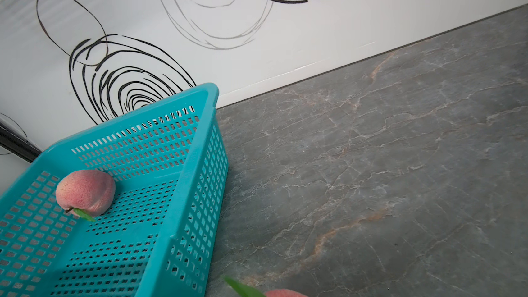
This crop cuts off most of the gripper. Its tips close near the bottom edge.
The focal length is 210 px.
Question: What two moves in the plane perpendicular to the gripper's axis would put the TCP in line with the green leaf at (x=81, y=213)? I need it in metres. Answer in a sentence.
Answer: In the tool frame, pointing the fingers straight at the green leaf at (x=81, y=213) calls for a shift of 0.291 metres to the left and 0.109 metres down.

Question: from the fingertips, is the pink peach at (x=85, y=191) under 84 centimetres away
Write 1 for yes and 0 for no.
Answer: 1

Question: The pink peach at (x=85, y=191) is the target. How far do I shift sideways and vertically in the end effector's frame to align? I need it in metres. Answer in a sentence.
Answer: Aligning the claw with the pink peach at (x=85, y=191) in gripper coordinates takes 0.282 metres to the left and 0.078 metres down.

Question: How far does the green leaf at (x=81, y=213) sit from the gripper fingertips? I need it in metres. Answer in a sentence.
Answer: The distance from the fingertips to the green leaf at (x=81, y=213) is 0.373 metres.

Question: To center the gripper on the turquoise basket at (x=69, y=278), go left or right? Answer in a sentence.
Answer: The side of the gripper that the turquoise basket at (x=69, y=278) is on is the left.

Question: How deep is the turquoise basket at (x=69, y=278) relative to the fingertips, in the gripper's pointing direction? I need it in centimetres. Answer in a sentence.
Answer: In the pointing direction, the distance still to close between the jaws and the turquoise basket at (x=69, y=278) is 14.6 centimetres.

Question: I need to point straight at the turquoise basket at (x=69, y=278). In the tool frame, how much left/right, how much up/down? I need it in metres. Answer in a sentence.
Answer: The in-plane displacement from the gripper axis to the turquoise basket at (x=69, y=278) amounts to 0.289 metres to the left and 0.175 metres down.

